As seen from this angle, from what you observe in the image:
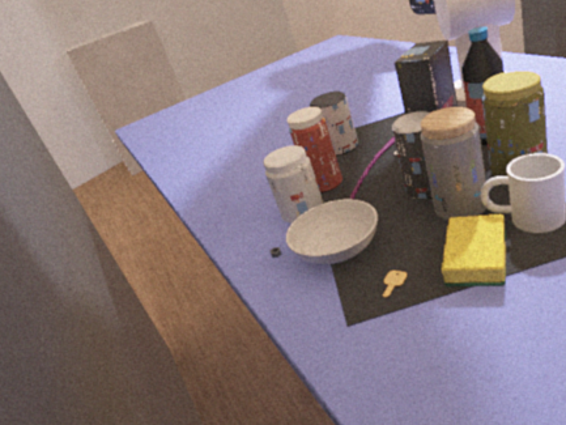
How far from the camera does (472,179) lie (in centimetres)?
65.6

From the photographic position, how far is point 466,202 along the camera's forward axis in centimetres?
67.1

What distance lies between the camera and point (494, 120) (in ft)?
2.267

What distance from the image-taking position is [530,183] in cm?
59.1

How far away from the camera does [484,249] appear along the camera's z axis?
0.590 metres

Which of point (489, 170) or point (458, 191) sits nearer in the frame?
point (458, 191)

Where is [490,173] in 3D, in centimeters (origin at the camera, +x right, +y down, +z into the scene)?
(32.8, -6.2, 77.3)

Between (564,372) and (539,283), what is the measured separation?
0.125 meters

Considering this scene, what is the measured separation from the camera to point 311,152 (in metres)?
0.845

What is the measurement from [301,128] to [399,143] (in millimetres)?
173

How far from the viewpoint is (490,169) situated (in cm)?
76.3

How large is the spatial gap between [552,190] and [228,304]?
5.639 feet

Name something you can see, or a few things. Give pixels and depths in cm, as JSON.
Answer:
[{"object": "bowl", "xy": [332, 232], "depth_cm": 76.8}, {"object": "sponge", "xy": [475, 251], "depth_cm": 59.1}, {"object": "jar", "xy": [292, 182], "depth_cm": 78.3}]

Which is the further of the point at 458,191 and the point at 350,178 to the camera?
the point at 350,178

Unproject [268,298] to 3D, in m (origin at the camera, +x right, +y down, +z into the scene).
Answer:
(-0.019, 0.117, 0.695)

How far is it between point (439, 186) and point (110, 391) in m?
0.500

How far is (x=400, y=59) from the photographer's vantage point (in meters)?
0.822
